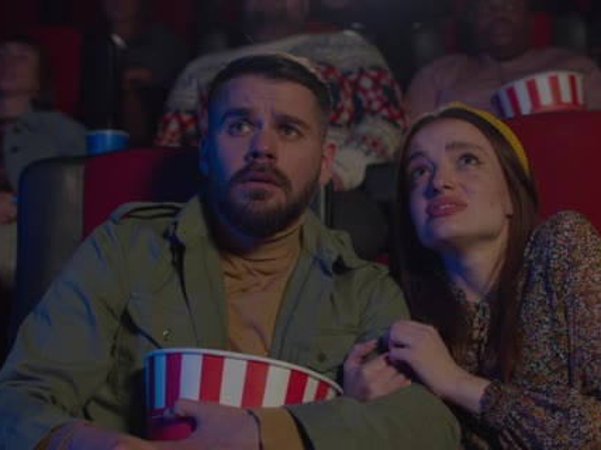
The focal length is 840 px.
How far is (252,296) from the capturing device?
4.17 ft

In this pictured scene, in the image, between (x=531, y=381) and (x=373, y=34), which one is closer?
(x=531, y=381)

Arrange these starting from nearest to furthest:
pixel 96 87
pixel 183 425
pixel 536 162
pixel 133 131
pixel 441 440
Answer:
pixel 183 425 → pixel 441 440 → pixel 536 162 → pixel 96 87 → pixel 133 131

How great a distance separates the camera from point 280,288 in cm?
129

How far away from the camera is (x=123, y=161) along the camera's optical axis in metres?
1.47

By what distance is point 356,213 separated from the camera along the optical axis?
1579 millimetres

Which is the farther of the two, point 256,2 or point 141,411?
point 256,2

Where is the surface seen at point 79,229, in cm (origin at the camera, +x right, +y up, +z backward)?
(-37, -1, -143)

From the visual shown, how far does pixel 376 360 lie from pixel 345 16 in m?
2.02

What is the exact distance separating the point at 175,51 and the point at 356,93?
0.95 metres

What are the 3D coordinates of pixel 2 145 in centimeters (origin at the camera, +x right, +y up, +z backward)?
(-92, 25, -264)

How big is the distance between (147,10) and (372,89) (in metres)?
1.50

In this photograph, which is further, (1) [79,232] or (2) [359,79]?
(2) [359,79]

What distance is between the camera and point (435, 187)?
126 cm

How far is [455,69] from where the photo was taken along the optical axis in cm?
258

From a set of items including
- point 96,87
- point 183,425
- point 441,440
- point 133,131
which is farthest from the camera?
point 133,131

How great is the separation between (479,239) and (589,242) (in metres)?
0.17

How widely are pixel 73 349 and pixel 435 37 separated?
2.00 m

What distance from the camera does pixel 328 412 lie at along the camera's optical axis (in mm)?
941

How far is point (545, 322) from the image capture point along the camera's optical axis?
3.77ft

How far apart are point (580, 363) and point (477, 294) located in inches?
9.6

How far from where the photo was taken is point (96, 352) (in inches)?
44.7

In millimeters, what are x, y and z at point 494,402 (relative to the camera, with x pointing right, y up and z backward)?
(246, -225, -1054)
